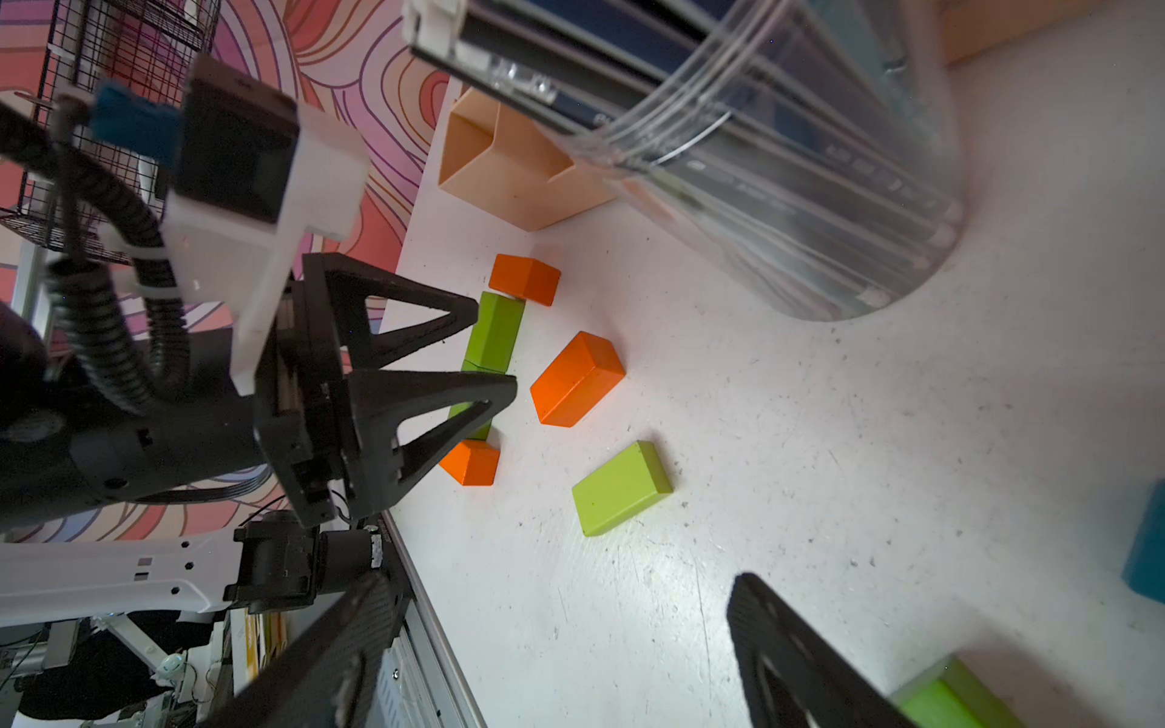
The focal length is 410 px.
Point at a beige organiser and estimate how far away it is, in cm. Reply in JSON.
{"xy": [503, 168], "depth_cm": 27.8}
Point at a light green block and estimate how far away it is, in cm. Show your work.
Pixel: (628, 483)
Opposite edges: (603, 466), (635, 514)
Span in the image = sqrt((635 - 603)^2 + (514 - 466)^2) = 58 px
True span ≈ 3.2 cm
Distance = focal length * true span / span in the image = 410 * 3.2 / 58 = 22.6 cm
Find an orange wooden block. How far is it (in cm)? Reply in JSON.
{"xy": [471, 461], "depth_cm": 33.6}
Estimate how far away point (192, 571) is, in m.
0.361
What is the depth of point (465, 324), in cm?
24.3
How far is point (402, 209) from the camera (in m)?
0.674
